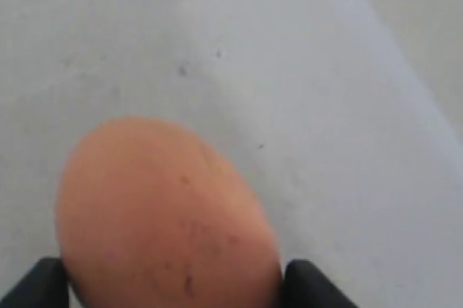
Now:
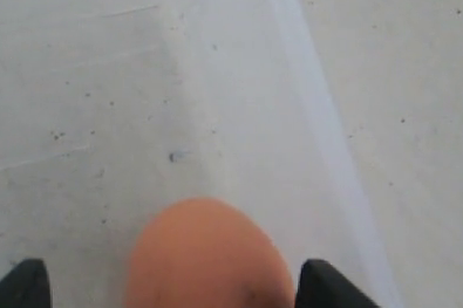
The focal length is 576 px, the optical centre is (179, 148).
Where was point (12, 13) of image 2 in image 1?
[10, 82]
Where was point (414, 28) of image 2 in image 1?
[401, 12]
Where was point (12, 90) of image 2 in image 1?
[26, 157]
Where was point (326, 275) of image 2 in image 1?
on the gripper
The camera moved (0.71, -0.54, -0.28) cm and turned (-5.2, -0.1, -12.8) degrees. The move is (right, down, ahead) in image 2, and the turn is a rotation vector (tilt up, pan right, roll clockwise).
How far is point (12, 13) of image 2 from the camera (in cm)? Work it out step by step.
Match in image 1: (10, 82)
Lens distortion: small
With the camera's turn undone = (10, 82) rotated by (5.2, 0.1, 12.8) degrees = (33, -8)
Disparity in x = 33 − 12 = 21 px
Pixels from centre = 33 − 179 = -146 px
Depth = (focal length × move right − pixels from centre × move ahead) / disparity = (576 × 0.71 − (-146) × (-0.28)) / 21 = (408.96 − 40.88) / 21 = 368.08 / 21 = 17.5 cm
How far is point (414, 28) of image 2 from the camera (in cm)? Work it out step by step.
Match in image 1: (401, 12)
Lens distortion: small
With the camera's turn undone = (401, 12) rotated by (5.2, 0.1, 12.8) degrees = (438, 10)
Disparity in x = 438 − 414 = 24 px
Pixels from centre = 438 − 179 = 259 px
Depth = (focal length × move right − pixels from centre × move ahead) / disparity = (576 × 0.71 − 259 × (-0.28)) / 24 = (408.96 − (-72.52)) / 24 = 481.48 / 24 = 20.1 cm
